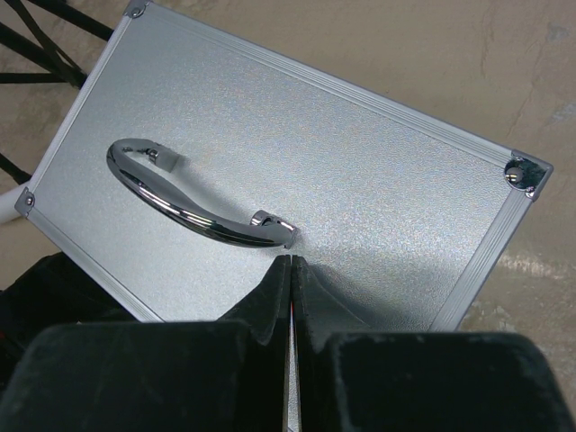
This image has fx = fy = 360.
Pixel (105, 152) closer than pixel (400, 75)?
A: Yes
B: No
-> A
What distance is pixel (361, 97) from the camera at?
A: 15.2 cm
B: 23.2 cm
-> A
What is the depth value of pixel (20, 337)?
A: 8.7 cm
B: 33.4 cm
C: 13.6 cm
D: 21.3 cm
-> D
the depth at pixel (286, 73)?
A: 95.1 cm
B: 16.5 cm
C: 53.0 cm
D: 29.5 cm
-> B
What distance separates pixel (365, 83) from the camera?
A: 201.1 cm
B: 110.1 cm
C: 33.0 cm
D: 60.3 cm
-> C
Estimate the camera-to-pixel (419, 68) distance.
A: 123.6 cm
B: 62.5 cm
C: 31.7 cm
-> C
